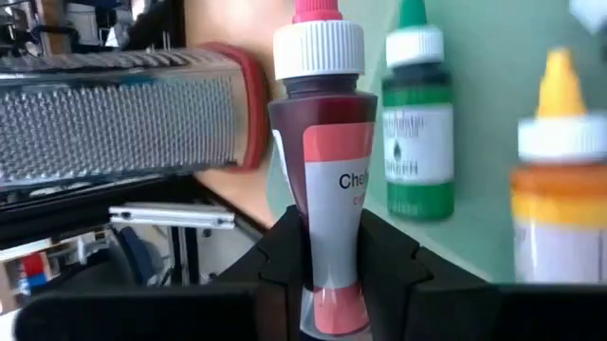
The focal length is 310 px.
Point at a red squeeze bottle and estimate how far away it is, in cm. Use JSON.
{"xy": [323, 118], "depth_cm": 7.9}
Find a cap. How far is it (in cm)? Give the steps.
Pixel: (319, 44)
Opposite edges: (274, 40), (362, 34)
Apparent size = sqrt((362 - 274)^2 + (40 - 34)^2) = 88 px
Physical size: about 2.3 cm
Depth = focal length * physical size / apparent size = 310 * 2.3 / 88 = 8.1 cm
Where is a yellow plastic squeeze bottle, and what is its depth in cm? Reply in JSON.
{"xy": [560, 180], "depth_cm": 11.1}
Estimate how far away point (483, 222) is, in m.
0.162
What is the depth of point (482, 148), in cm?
15.6
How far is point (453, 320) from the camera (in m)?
0.047
